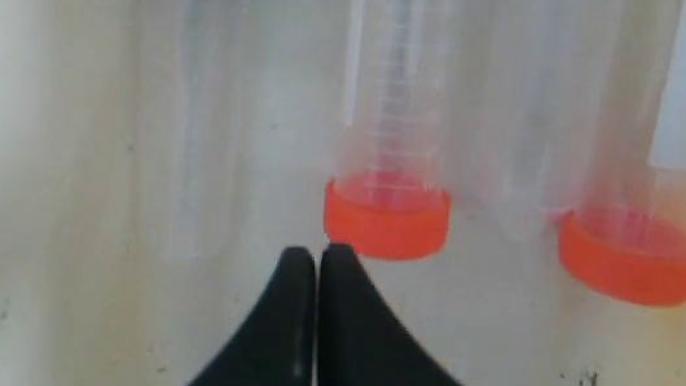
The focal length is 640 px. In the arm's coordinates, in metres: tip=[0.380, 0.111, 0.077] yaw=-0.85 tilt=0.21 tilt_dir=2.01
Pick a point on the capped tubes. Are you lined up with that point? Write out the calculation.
Capped tubes: pixel (392, 99)
Going straight down, the gripper lands at: (363, 167)
Offset right in the image ~ 0.007 m
Offset up in the image ~ 0.017 m
Image right, in the arm's axes = (cos(yaw), sin(yaw)) = (cos(-0.85), sin(-0.85)) = (0.660, -0.751)
Image up, in the arm's axes = (-sin(yaw), cos(yaw)) = (0.751, 0.660)
Move = offset right * image right + offset up * image up = 0.007 * (0.660, -0.751) + 0.017 * (0.751, 0.660) = (0.017, 0.006) m
New position = tip + move = (0.380, 0.111) + (0.017, 0.006) = (0.397, 0.117) m
Length of the move = sqrt(0.017**2 + 0.006**2) = 0.018 m
Lined up (within 0.02 m)? 0.018 < 0.02, so yes
